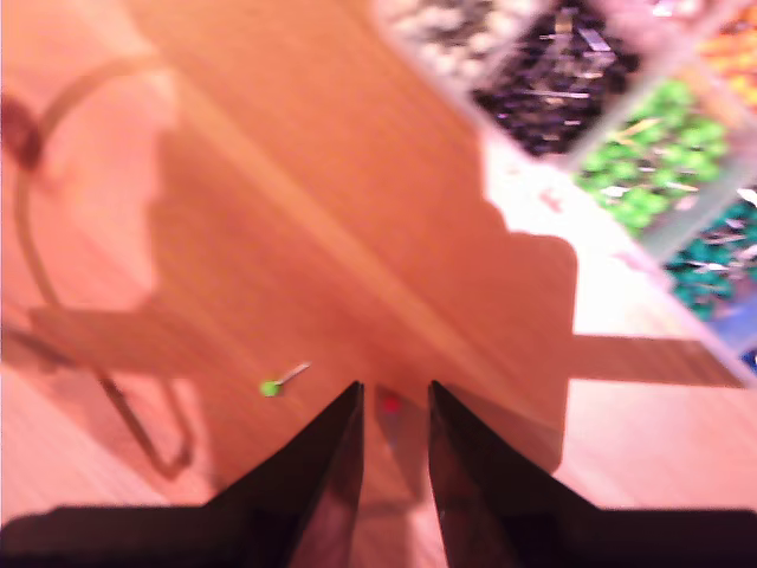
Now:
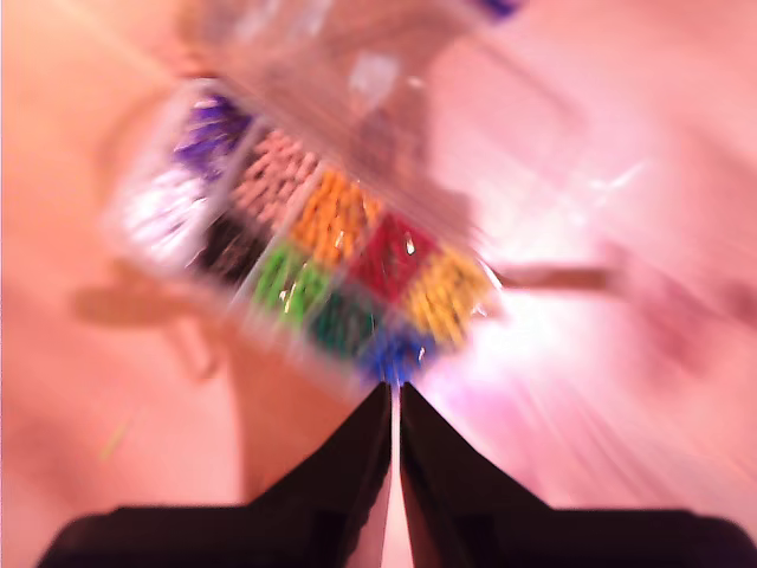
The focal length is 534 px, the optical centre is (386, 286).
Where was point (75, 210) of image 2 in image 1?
out of view
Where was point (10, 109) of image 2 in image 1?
out of view
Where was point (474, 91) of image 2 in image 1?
out of view
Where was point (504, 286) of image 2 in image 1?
out of view
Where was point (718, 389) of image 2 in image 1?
out of view
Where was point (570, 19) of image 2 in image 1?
out of view
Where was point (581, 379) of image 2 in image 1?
out of view
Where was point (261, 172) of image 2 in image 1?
out of view
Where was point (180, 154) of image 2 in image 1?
out of view
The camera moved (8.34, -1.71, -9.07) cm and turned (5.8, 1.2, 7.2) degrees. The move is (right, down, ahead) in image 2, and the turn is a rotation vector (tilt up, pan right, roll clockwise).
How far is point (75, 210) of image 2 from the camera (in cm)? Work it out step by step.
Match in image 1: out of view, so can't triangulate
Estimated depth ≈ 21.0 cm
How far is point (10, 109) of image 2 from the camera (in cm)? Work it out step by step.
Match in image 1: out of view, so can't triangulate
Estimated depth ≈ 20.1 cm
